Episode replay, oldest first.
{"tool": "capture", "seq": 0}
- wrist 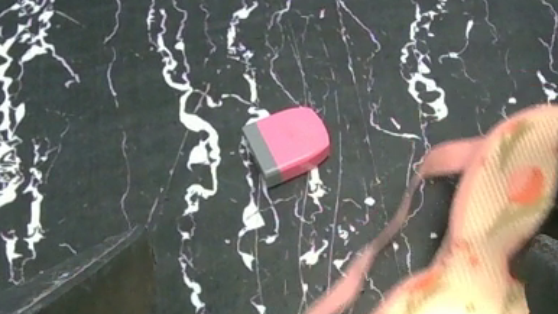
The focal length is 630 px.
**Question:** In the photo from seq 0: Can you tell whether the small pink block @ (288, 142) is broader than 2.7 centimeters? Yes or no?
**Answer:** yes

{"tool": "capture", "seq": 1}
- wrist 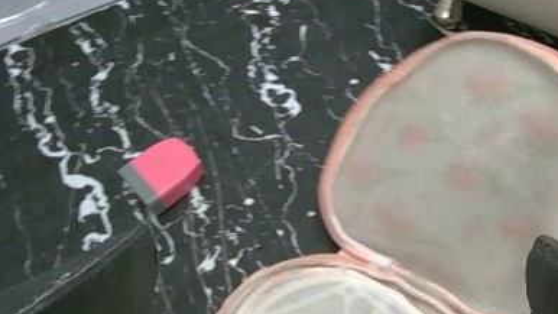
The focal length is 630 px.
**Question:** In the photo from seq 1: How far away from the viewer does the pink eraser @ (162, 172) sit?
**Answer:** about 46.2 centimeters

